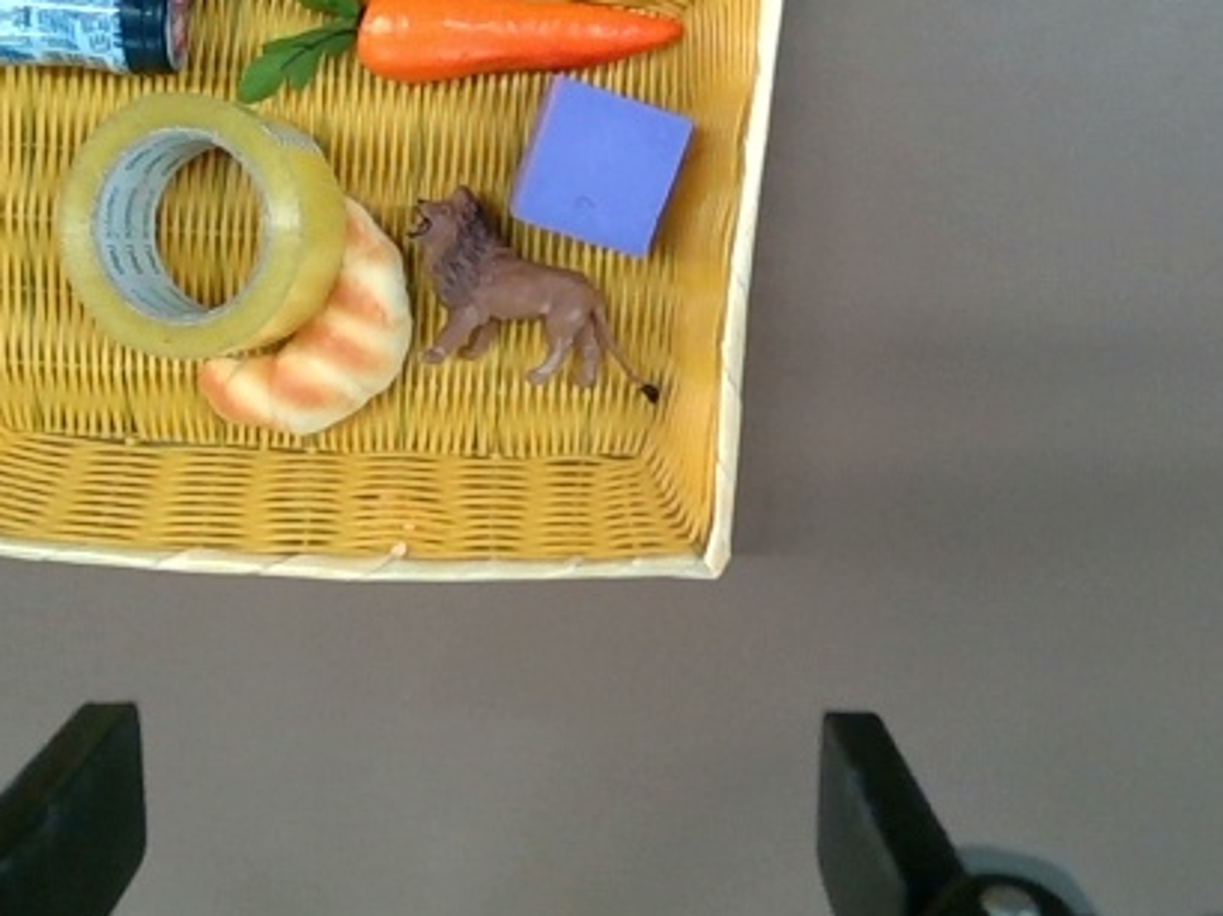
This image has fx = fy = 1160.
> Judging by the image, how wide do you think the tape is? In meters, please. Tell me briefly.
Close to 0.12 meters.
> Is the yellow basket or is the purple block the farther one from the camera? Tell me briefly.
It would be the yellow basket.
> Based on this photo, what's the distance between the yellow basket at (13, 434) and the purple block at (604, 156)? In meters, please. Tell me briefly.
~0.32 meters
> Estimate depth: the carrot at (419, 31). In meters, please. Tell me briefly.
Maybe 0.50 meters.
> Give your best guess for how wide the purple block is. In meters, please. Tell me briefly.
Around 0.06 meters, I'd say.
